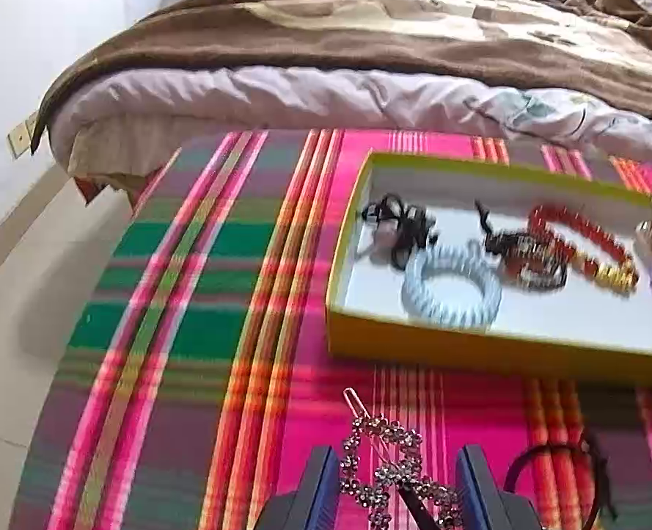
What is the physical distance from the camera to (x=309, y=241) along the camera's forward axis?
0.282 m

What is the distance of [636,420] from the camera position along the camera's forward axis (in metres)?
0.175

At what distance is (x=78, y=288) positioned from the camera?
3.369 feet

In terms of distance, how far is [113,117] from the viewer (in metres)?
0.652

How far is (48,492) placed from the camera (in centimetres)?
16.6

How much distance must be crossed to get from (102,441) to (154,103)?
1.898 feet

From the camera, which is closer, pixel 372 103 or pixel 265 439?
pixel 265 439

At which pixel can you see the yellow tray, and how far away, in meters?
(552, 358), 0.185 meters

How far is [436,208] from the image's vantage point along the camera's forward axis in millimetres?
299

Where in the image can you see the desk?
(171, 354)

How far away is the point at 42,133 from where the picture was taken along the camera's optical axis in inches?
28.51

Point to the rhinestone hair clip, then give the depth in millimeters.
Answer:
(397, 497), 112 millimeters

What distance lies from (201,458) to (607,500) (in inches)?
7.19

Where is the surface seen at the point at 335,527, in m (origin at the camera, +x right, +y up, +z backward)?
(0.001, -0.101, -0.155)

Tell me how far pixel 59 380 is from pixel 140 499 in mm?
91

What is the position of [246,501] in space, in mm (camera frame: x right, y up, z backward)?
(-36, -95, -165)

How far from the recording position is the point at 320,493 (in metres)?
0.093

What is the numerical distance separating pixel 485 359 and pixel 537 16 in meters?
1.415

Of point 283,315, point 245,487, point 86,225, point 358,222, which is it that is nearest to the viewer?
point 245,487

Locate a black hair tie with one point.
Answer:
(558, 479)

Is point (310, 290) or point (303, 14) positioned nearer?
point (310, 290)
